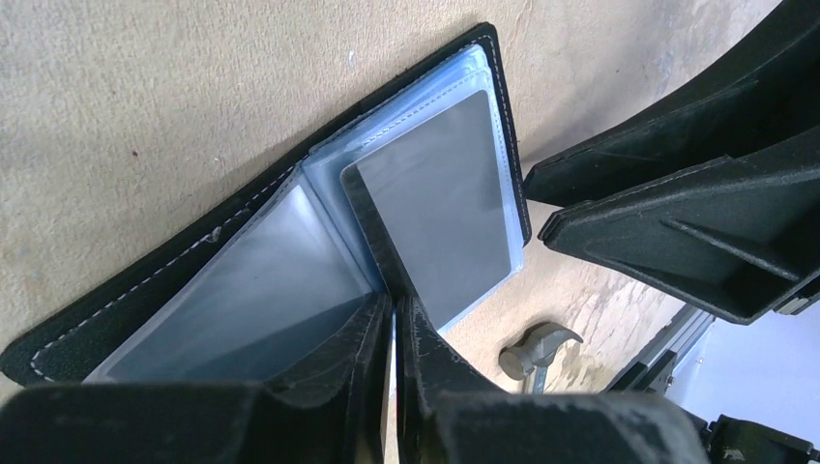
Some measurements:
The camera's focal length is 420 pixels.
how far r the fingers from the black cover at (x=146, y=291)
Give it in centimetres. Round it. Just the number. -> 8
